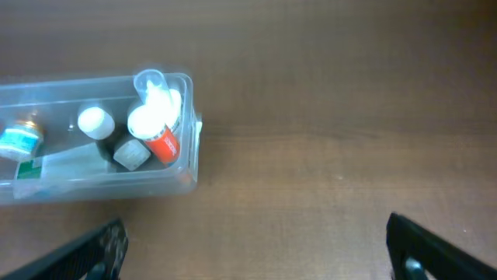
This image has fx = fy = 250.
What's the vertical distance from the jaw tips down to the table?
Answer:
The tips are 230mm up.
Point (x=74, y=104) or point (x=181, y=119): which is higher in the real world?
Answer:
It's point (x=181, y=119).
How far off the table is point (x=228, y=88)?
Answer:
Its height is 0mm.
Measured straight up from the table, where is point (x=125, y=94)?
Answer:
Its height is 78mm.
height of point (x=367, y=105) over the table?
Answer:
Its height is 0mm.
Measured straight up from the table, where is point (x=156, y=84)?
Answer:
Its height is 141mm.
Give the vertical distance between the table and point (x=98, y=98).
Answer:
Its height is 75mm.
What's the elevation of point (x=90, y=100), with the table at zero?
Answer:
It's 73mm up.
